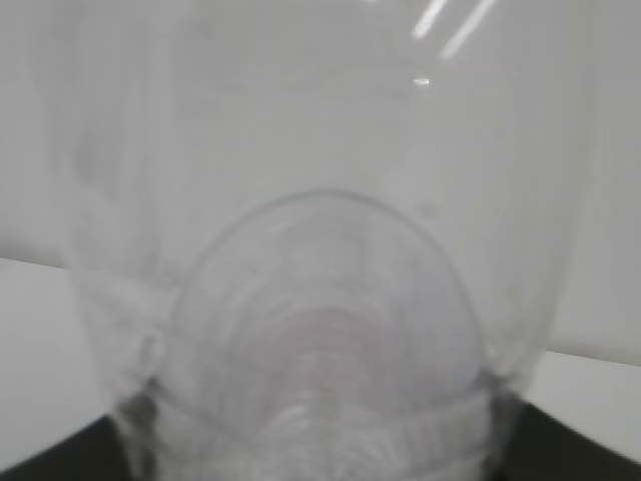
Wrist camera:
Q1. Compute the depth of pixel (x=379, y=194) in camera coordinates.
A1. Depth: 0.334 m.

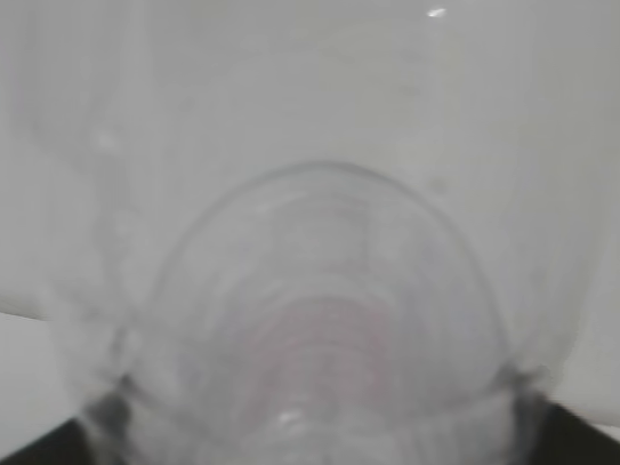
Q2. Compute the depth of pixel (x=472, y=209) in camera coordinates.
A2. Depth: 0.341 m.

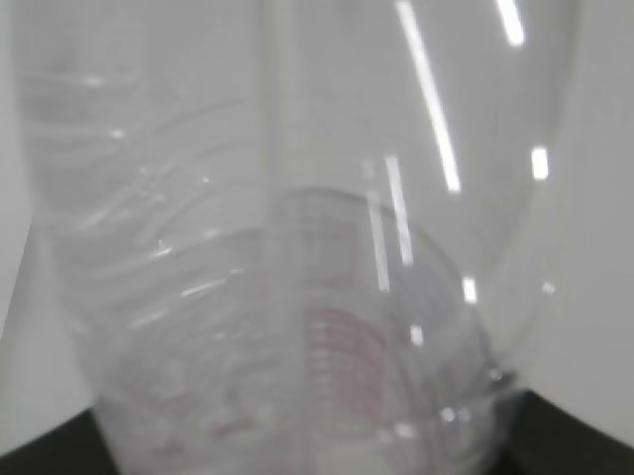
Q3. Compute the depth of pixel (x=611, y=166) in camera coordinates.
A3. Depth: 0.402 m.

